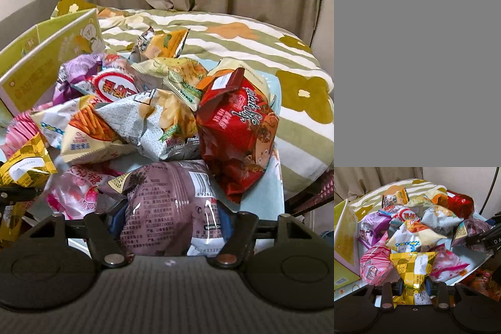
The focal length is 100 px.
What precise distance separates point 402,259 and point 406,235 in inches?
2.33

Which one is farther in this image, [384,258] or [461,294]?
[384,258]

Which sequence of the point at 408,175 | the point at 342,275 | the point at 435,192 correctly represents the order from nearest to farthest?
the point at 342,275 → the point at 435,192 → the point at 408,175

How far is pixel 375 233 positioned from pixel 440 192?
9.88 inches

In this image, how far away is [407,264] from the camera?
5.32 inches

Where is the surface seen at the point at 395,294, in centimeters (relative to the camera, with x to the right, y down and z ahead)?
(-2.4, 4.9, 9.7)

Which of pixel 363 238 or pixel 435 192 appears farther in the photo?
pixel 435 192

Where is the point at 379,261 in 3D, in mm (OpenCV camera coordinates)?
(-71, 21, 170)

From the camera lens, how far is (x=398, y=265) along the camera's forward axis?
13.7cm

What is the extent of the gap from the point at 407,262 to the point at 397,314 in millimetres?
91

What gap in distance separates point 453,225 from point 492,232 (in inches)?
4.33

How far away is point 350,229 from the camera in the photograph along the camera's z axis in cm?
24.4

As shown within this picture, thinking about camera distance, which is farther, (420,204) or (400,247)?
(420,204)

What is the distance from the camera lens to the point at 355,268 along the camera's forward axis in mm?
205

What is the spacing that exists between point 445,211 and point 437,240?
0.335 feet

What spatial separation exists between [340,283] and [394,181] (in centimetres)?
145.3

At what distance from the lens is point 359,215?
70.7 cm

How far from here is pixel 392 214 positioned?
23.3 centimetres

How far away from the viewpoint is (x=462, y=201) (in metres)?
0.21

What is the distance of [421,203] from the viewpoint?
0.25 m

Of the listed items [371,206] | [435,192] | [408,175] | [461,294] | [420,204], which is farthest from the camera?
[408,175]

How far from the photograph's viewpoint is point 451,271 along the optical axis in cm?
18.0

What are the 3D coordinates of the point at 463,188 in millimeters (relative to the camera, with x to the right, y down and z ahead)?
(458, -619, 721)
